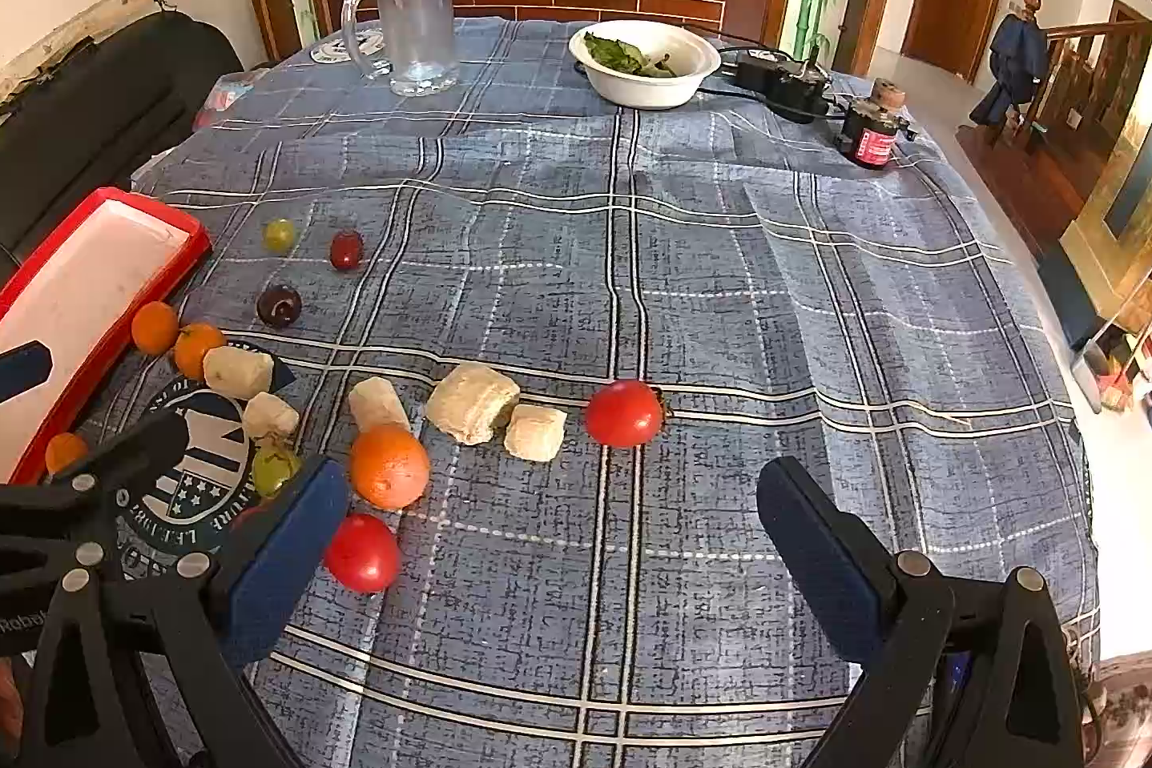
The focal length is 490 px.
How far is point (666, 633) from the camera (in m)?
0.166
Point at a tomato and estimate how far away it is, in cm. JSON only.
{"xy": [623, 415], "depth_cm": 21.2}
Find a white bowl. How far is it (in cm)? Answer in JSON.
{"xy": [694, 57], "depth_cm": 44.5}
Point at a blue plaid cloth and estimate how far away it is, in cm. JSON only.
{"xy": [592, 628], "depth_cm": 17.0}
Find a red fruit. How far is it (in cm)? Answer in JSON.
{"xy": [347, 245], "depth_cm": 29.8}
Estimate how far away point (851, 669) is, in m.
0.142
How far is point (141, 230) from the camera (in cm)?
32.8
